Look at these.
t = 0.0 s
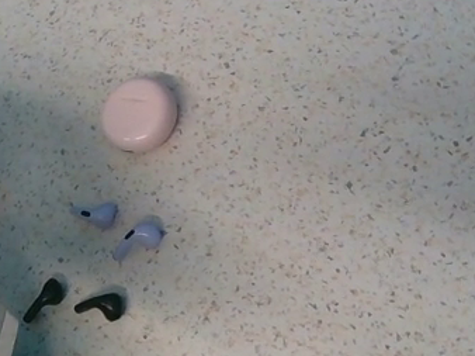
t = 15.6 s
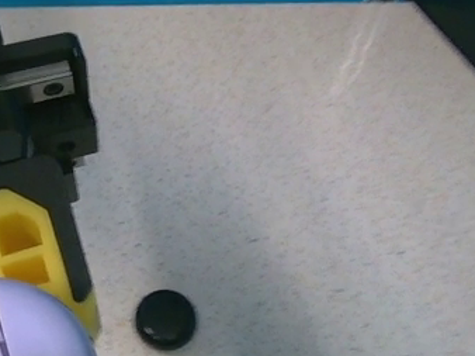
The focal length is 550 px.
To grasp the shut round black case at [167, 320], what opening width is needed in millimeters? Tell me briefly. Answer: Close to 46 millimetres.
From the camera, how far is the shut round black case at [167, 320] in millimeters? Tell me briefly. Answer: Approximately 416 millimetres.
